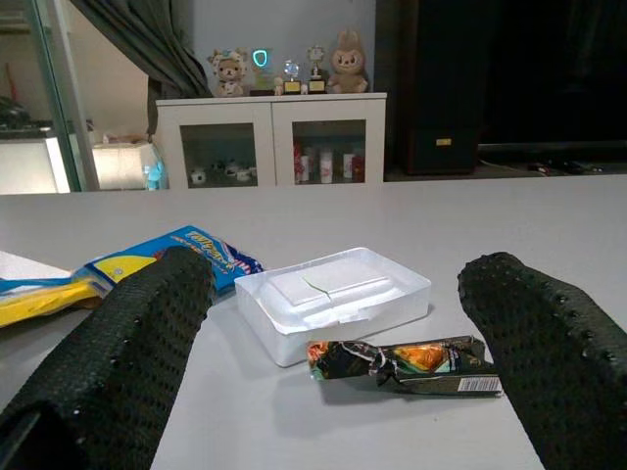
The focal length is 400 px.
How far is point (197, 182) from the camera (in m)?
1.313
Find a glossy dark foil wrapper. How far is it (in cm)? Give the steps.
Pixel: (405, 360)
Endpoints: (404, 344), (404, 391)
Size in the image = 391 - 344 = 47 px
Real size ≈ 2.8 cm
Distance from the camera = focal length × real size / size in the image = 400 × 2.8 / 47 = 23.8 cm
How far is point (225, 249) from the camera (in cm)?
42.7
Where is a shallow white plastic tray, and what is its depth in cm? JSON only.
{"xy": [334, 294], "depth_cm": 32.5}
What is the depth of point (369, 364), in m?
0.237
